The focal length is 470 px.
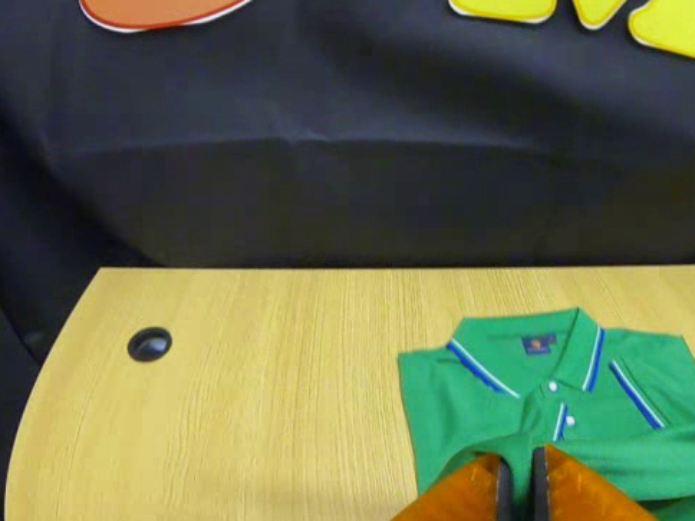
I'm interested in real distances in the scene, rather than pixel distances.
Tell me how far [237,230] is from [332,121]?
0.183m

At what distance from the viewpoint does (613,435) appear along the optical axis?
1.049 feet

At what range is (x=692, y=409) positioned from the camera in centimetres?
31.7

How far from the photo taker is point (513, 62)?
40.6cm

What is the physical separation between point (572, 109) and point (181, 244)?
1.608ft

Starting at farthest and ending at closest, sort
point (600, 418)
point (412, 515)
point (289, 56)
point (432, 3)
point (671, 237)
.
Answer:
point (671, 237) → point (289, 56) → point (432, 3) → point (600, 418) → point (412, 515)

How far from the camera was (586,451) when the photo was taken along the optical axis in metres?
0.134

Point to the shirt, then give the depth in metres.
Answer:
(562, 399), 0.363 metres

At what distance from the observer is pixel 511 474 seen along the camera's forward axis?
0.379 feet

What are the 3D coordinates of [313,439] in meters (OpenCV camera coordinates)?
(-0.039, 0.166, 0.362)

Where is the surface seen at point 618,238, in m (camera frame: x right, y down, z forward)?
(0.346, -0.034, 0.519)

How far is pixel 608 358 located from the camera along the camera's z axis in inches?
15.76

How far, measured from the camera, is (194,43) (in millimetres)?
420

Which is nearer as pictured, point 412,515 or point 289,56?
point 412,515

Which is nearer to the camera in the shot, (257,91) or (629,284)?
(257,91)

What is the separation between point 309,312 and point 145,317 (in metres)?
0.201

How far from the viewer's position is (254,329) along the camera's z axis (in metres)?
0.485

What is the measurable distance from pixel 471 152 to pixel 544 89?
4.38 inches
